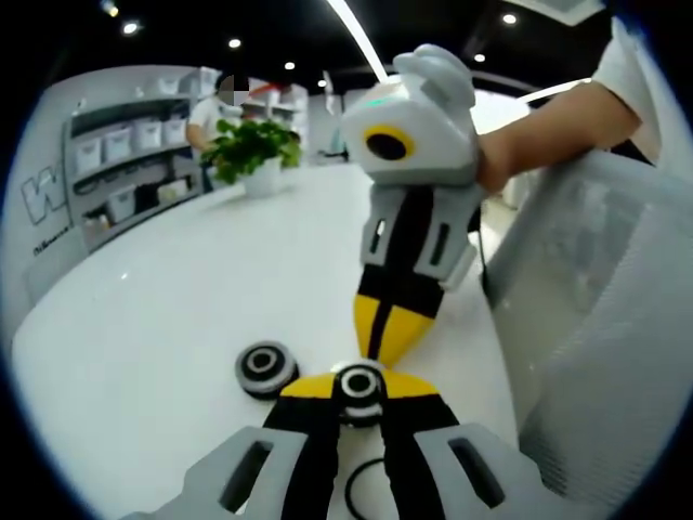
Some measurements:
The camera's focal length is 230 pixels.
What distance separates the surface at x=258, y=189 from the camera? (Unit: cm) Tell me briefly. Roughly 71.3 cm from the viewpoint.
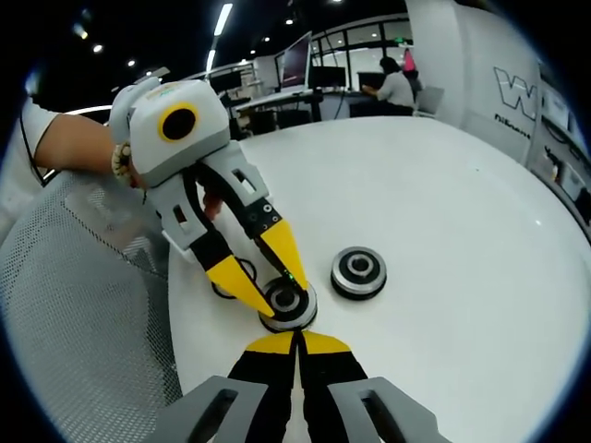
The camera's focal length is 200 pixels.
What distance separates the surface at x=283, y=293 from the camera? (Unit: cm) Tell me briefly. Roughly 12.9 cm from the viewpoint.
